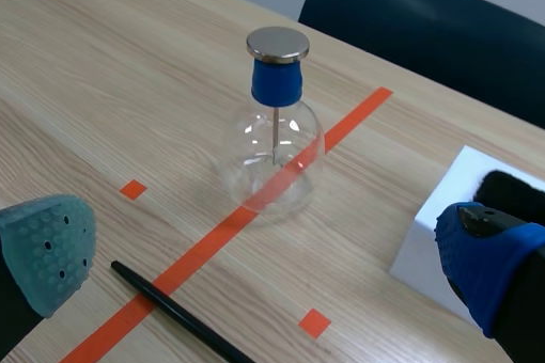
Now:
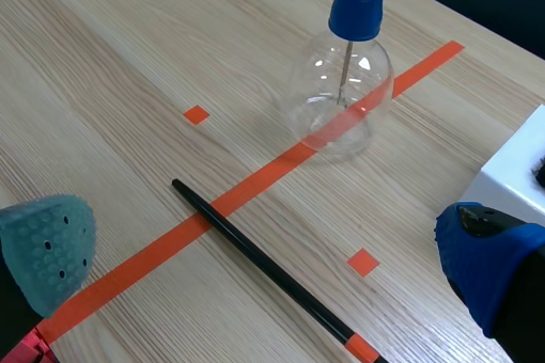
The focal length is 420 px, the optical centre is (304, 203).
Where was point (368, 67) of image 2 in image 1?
[296, 128]
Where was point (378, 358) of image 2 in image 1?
out of view
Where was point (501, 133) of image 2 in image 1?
[436, 172]
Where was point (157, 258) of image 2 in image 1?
[99, 350]
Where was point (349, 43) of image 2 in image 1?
[275, 109]
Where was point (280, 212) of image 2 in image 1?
[226, 282]
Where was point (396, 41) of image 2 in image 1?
[327, 92]
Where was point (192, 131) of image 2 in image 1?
[130, 207]
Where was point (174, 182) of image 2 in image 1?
[114, 264]
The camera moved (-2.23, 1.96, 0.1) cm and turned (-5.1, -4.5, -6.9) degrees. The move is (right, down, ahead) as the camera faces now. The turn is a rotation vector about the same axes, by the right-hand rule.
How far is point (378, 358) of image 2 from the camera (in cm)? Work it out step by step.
Match in image 1: out of view, so can't triangulate
Estimated depth ≈ 26.4 cm
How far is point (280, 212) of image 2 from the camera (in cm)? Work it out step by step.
Match in image 1: (226, 282)
Lens distortion: small
With the camera's turn undone = (226, 282) rotated by (5.1, 4.5, 6.9) degrees = (254, 235)
Disparity in x = 254 - 280 = -26 px
Pixels from centre = 254 - 304 = -50 px
Depth = (focal length · move right - pixels from centre · move ahead) / disparity = (420 · (-2.23) - (-50) · 0.1) / (-26) = (-936.6 - (-5)) / (-26) = -931.6 / (-26) = 35.8 cm
